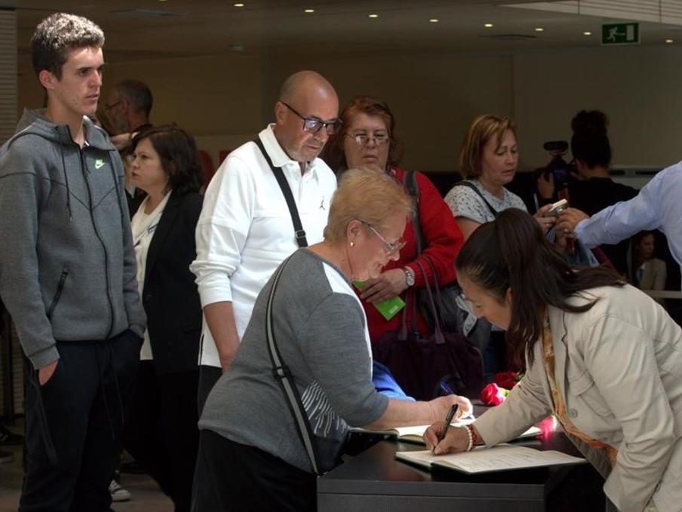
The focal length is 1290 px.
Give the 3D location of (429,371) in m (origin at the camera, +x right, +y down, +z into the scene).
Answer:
(0.32, 0.41, 4.61)

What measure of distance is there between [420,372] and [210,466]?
5.02ft

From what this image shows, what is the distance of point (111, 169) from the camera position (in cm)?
418

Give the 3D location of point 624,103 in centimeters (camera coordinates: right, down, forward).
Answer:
(266, -143, 1206)

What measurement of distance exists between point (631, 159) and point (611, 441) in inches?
366

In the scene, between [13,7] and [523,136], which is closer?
[13,7]

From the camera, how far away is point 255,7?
26.7ft

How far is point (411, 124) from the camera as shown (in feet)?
45.7

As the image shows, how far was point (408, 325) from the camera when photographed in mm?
4769

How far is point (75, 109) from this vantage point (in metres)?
3.97

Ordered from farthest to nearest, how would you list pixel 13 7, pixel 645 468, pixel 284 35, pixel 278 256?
1. pixel 284 35
2. pixel 13 7
3. pixel 278 256
4. pixel 645 468

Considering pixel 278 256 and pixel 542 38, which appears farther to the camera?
pixel 542 38

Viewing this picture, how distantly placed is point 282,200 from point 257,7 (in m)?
4.21

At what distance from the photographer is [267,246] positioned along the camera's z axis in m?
4.13

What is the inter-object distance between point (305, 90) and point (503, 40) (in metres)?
7.62

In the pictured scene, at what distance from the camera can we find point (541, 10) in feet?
27.7

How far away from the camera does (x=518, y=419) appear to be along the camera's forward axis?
3270mm

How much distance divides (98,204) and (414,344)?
1.29 meters

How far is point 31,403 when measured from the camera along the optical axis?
13.1 feet

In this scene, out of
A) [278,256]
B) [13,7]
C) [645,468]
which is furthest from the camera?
[13,7]

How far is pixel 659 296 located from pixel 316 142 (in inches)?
171

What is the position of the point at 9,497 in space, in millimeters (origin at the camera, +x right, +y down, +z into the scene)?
(-1607, 1172, 6282)

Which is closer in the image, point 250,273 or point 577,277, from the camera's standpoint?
point 577,277
